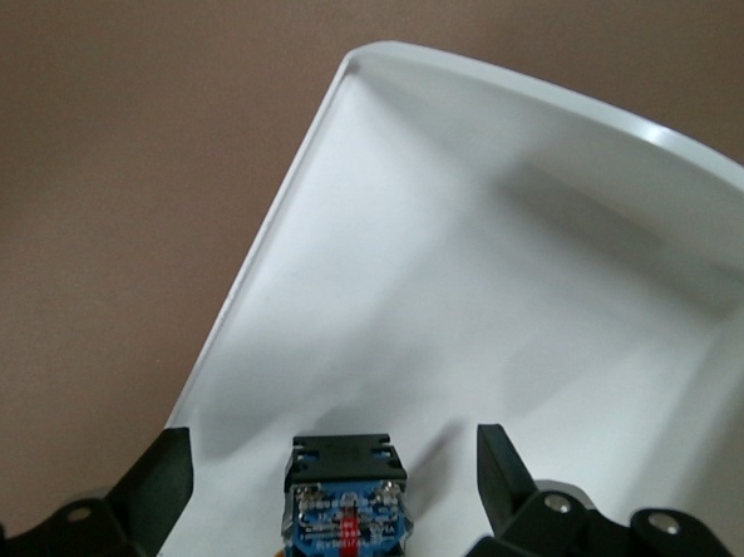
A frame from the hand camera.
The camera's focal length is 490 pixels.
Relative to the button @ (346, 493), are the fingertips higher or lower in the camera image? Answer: higher
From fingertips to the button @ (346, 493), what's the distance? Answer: 0.030 m
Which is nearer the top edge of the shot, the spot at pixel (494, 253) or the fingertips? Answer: the spot at pixel (494, 253)
